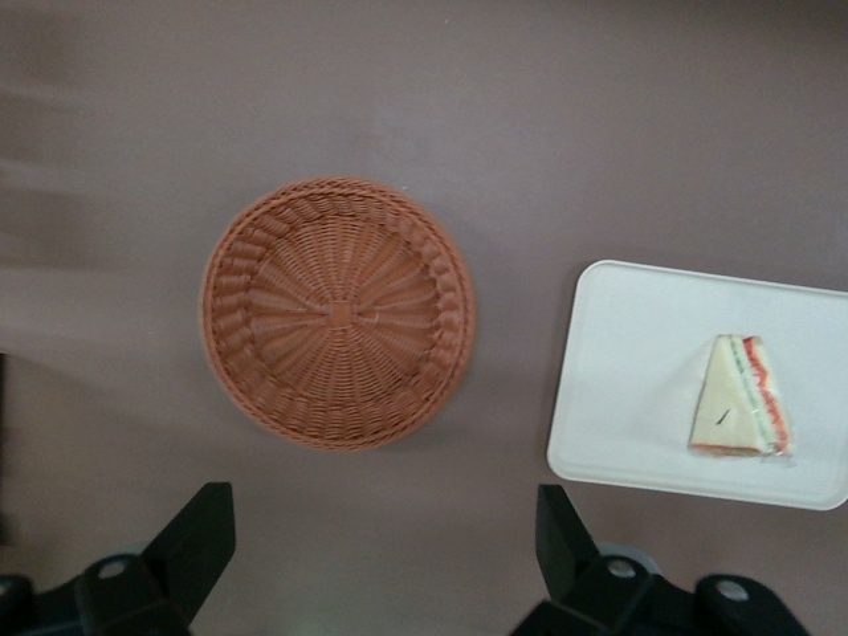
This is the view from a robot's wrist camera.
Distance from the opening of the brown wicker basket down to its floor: 4.3 cm
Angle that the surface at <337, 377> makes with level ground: 1°
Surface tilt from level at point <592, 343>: 1°
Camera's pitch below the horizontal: 82°
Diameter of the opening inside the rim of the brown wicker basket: 27.5 cm
